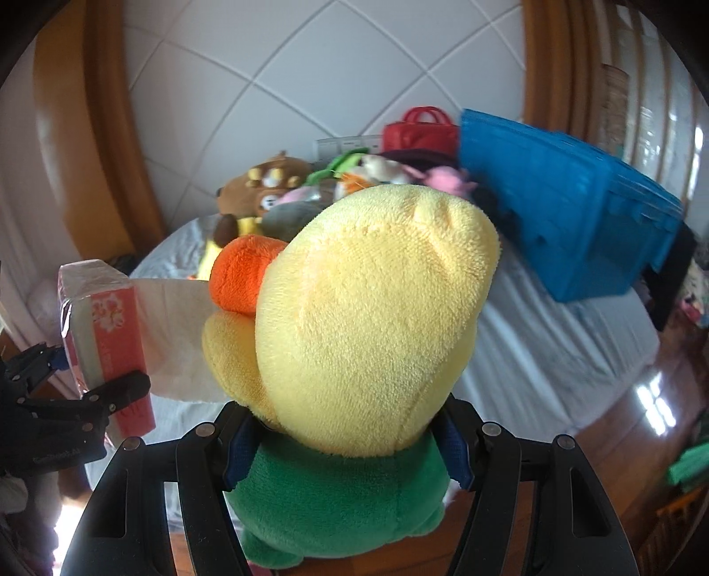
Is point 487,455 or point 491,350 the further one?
point 491,350

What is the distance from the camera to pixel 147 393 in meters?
0.135

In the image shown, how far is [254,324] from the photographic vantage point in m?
0.099

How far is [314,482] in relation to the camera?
0.261 ft

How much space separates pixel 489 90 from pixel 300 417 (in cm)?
122.8

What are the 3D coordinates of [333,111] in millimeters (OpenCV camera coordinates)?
(-49, -640, 756)

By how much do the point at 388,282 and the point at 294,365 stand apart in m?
0.036

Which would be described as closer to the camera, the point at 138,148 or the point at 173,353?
the point at 173,353

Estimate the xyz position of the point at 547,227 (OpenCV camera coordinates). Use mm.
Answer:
(367, -138, 392)

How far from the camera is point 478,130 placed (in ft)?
1.815

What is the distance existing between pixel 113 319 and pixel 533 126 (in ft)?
4.246

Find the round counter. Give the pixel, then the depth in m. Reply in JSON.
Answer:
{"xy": [554, 355], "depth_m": 0.353}

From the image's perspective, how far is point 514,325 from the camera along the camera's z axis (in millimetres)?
407

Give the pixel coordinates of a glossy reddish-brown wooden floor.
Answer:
[643,421]

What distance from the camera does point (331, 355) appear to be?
7.6cm

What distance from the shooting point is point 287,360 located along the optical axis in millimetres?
79

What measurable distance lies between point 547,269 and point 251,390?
0.578 meters

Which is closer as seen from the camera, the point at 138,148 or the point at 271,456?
the point at 271,456

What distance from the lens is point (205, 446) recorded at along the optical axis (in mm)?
65
